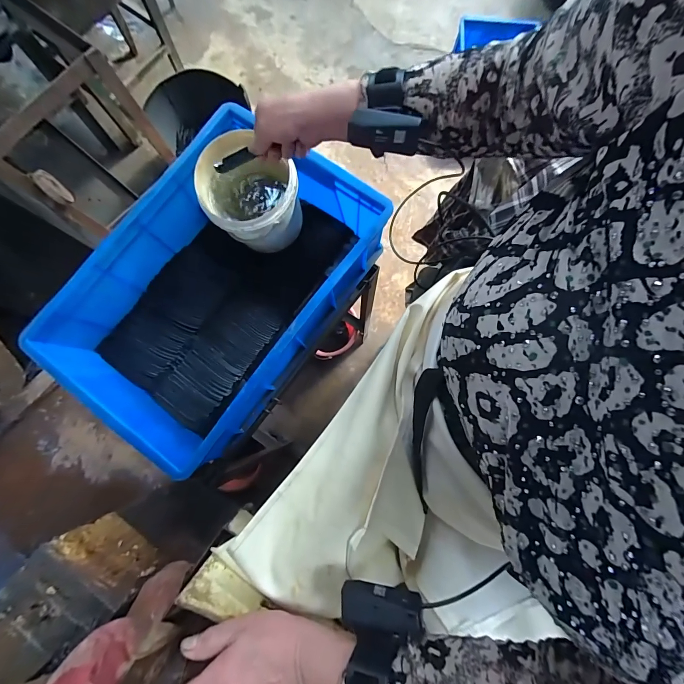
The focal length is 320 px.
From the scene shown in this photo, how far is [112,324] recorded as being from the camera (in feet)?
1.99

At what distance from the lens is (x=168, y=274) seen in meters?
0.65

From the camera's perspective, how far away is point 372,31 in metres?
1.59

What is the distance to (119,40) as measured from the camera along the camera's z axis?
1494mm

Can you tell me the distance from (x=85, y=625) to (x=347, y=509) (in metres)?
0.48

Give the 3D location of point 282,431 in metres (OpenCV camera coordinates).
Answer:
(-0.215, 0.324, 1.163)

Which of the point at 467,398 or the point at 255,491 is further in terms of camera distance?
the point at 255,491

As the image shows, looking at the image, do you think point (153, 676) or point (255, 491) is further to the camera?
point (255, 491)

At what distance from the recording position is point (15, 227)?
3.015ft

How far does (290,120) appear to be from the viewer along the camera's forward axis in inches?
14.50

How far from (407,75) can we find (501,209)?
205 millimetres

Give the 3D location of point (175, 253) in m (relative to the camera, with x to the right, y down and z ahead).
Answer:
(-0.334, -0.177, 0.643)

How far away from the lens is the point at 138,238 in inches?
21.20

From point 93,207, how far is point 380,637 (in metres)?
1.76

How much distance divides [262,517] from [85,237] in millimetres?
1185

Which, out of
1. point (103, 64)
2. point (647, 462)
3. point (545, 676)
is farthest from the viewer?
point (103, 64)

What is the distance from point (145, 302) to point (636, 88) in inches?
28.31

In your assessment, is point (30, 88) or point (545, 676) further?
point (30, 88)

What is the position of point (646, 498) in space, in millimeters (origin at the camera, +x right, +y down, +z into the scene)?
(131, 67, 137)

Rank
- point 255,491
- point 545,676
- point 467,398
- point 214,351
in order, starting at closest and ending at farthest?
point 467,398, point 545,676, point 214,351, point 255,491

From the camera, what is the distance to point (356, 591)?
293mm

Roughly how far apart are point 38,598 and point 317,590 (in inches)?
18.71

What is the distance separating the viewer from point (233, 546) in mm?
363
